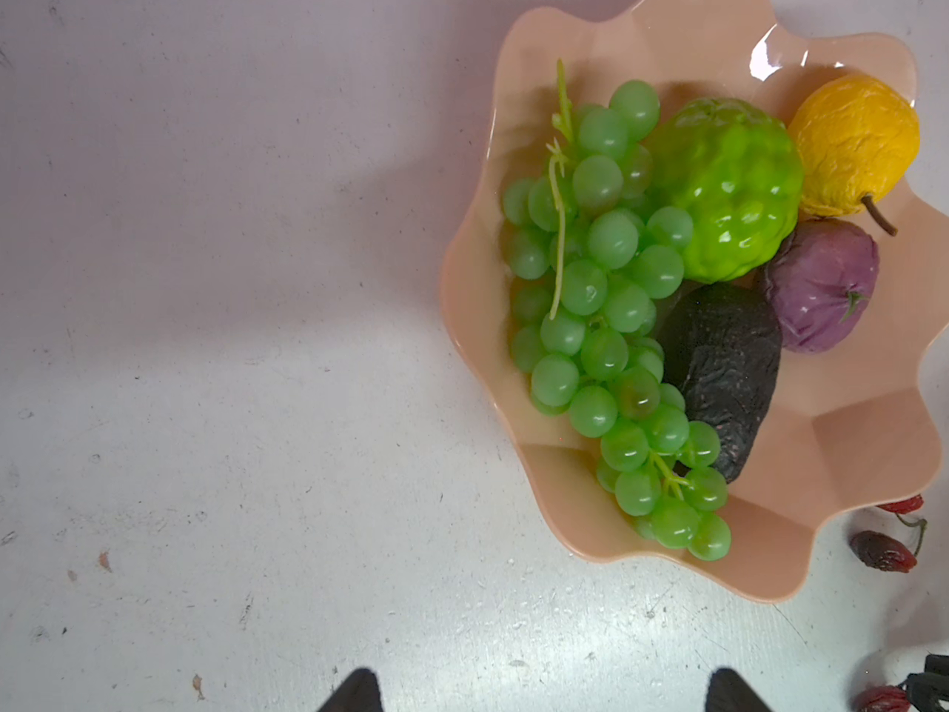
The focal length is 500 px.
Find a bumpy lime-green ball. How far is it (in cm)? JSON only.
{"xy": [728, 171], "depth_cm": 19.4}
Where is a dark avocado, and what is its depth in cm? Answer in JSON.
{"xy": [718, 338], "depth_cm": 21.6}
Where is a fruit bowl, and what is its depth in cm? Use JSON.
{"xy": [846, 452], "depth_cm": 24.9}
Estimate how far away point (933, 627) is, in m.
0.32
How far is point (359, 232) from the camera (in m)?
0.23
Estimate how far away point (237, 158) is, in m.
0.22
